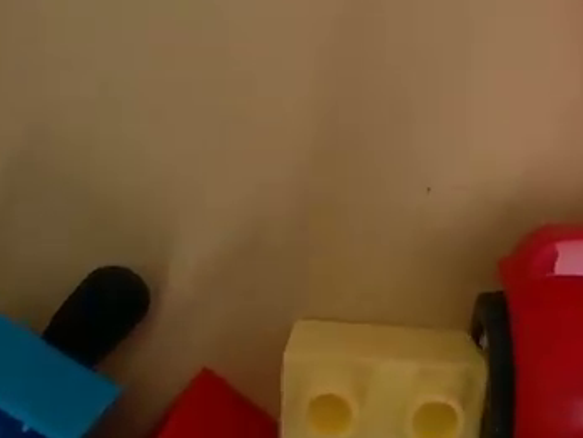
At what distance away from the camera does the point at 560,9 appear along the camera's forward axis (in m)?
0.105

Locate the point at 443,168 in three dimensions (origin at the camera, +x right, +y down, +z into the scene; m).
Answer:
(0.027, -0.009, 0.114)

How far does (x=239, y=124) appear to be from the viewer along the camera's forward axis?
0.386 feet

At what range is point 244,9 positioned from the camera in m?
0.113

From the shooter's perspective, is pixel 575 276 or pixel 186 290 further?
pixel 186 290

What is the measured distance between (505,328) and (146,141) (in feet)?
0.230

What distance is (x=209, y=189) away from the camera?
0.121 metres

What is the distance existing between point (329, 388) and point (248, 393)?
3.2 centimetres

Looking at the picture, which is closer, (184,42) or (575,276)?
(575,276)

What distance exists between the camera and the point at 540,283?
0.306 ft

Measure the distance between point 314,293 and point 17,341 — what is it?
5.3 centimetres

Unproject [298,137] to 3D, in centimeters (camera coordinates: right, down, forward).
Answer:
(0.1, -1.4, 11.6)

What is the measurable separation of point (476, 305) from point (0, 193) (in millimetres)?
89

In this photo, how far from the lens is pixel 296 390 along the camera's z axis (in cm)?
10.2

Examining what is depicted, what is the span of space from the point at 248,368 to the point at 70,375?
0.032 m

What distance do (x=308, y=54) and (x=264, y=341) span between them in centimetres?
5.3

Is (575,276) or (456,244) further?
(456,244)

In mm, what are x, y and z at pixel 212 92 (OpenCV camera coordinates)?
(-13, -21, 117)

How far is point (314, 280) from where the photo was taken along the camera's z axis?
0.397 ft

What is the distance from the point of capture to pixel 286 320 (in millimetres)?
123

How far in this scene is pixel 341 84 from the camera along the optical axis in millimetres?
113
